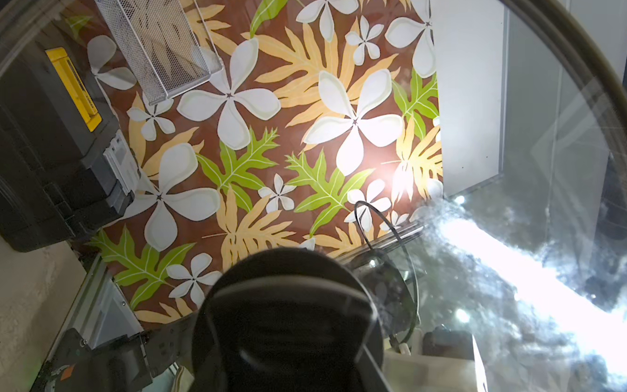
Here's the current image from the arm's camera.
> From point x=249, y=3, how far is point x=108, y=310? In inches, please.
27.4 in
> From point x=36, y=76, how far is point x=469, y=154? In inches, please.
39.9 in
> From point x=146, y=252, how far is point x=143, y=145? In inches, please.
9.9 in
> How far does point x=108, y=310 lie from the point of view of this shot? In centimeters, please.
Depth: 68.8 cm.
